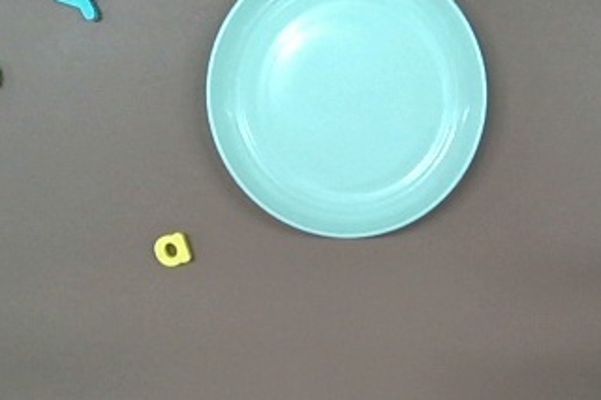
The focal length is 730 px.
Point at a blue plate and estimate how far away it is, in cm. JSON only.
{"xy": [344, 91], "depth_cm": 53.2}
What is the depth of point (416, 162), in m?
0.54
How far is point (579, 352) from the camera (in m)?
0.58
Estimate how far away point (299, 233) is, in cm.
56.5
